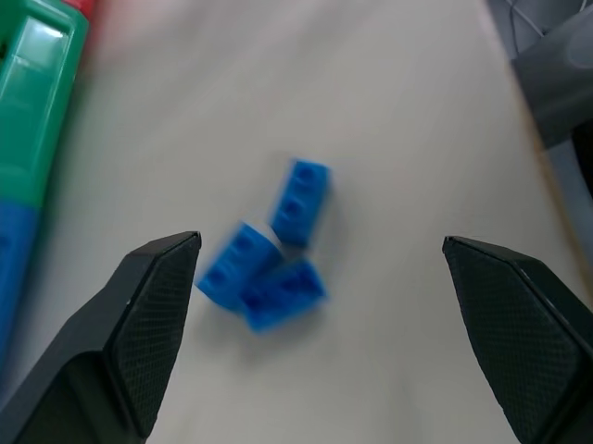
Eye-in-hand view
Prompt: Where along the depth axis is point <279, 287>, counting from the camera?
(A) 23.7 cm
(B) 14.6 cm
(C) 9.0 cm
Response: B

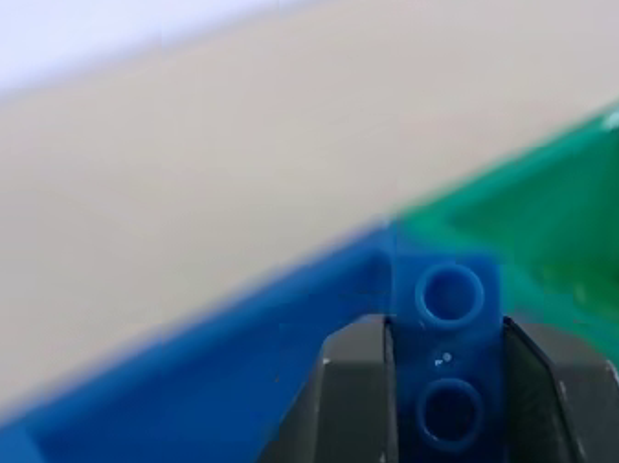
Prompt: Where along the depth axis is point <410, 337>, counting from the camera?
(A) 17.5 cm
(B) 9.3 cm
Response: B

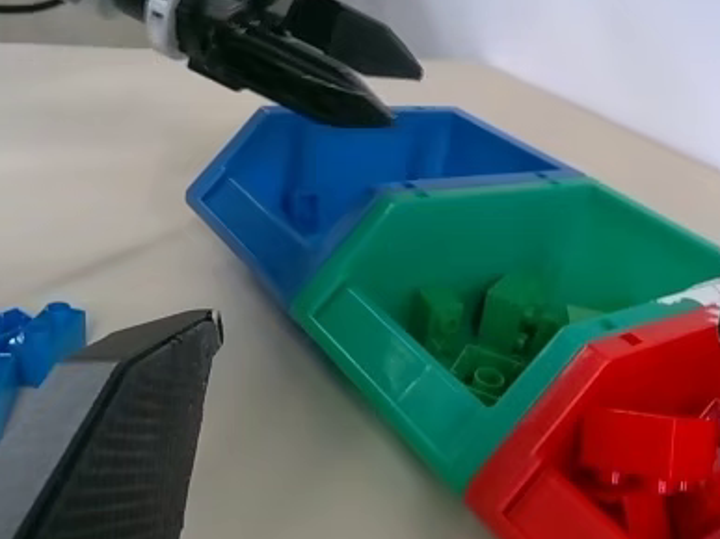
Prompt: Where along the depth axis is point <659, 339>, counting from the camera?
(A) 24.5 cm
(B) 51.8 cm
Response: A

